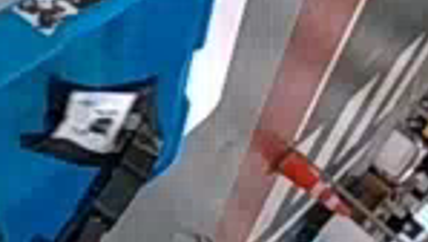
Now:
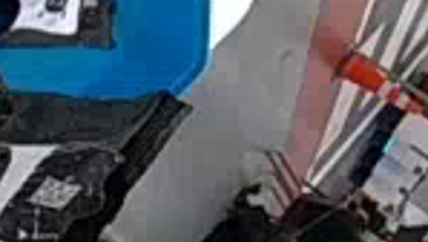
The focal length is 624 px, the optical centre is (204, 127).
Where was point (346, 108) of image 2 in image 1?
[277, 201]
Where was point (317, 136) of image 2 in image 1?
[247, 226]
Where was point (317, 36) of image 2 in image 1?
[259, 130]
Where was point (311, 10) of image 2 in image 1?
[257, 105]
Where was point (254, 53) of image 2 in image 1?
[198, 139]
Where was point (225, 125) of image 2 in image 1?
[160, 205]
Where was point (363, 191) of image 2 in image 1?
out of view
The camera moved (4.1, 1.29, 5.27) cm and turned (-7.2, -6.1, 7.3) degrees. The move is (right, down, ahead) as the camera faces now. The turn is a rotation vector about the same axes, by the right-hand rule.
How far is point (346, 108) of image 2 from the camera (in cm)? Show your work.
In image 1: (277, 201)
Lens distortion: small
Corrected for the turn = (277, 201) rotated by (7.2, 6.1, -7.3) degrees = (349, 109)
Parallax in x = 349 - 346 = 3 px, too small to triangulate
Depth by eye ≈ 599.8 cm
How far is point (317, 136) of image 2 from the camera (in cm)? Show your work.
In image 1: (247, 226)
Lens distortion: small
Corrected for the turn = (247, 226) rotated by (7.2, 6.1, -7.3) degrees = (321, 137)
Parallax in x = 321 - 317 = 4 px, too small to triangulate
Depth by eye ≈ 600.4 cm
